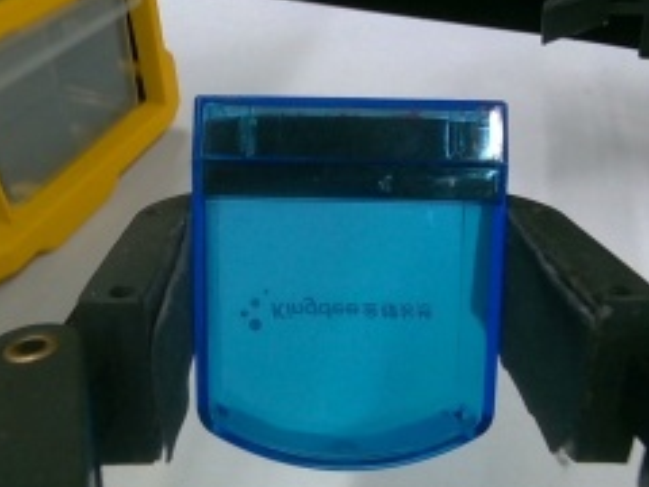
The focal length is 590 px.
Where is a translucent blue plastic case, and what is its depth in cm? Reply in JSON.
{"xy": [347, 188], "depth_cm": 8.4}
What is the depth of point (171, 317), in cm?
7.8
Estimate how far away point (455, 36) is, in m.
0.486
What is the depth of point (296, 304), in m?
0.087
